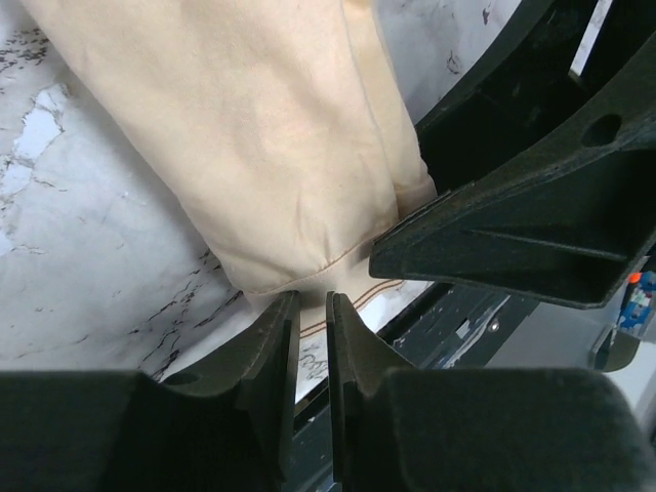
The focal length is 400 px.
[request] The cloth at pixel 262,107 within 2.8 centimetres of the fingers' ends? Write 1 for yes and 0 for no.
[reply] 0
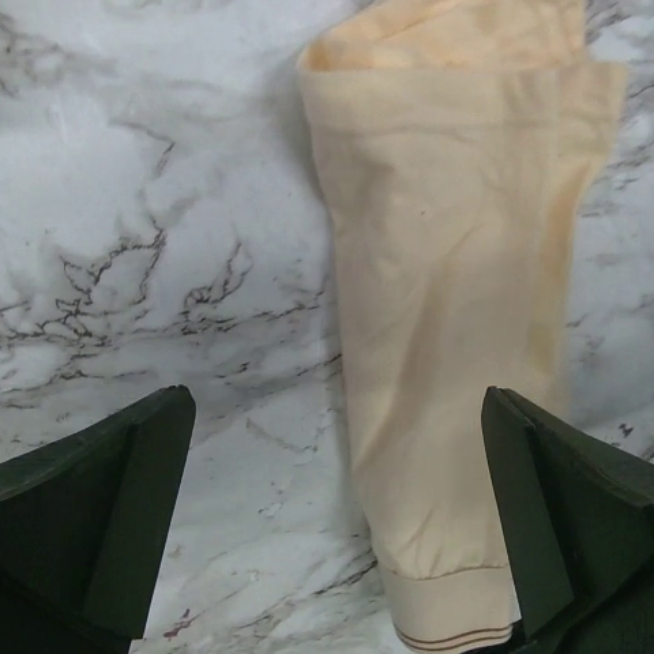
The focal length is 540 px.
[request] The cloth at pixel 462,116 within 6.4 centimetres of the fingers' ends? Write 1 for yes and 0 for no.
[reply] 0
